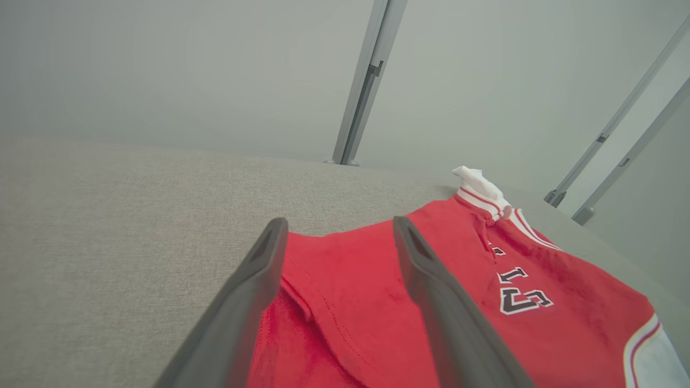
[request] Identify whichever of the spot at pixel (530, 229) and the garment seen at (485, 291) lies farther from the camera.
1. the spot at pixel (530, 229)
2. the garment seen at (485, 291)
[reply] 1. the spot at pixel (530, 229)
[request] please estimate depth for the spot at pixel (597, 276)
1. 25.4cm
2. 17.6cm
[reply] 1. 25.4cm
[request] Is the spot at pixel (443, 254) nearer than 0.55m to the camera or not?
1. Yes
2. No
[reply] 1. Yes
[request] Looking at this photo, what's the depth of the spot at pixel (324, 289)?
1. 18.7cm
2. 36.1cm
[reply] 1. 18.7cm
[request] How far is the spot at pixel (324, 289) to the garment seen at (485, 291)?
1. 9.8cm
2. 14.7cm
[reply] 2. 14.7cm
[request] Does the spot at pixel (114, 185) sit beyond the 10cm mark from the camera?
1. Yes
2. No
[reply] 1. Yes
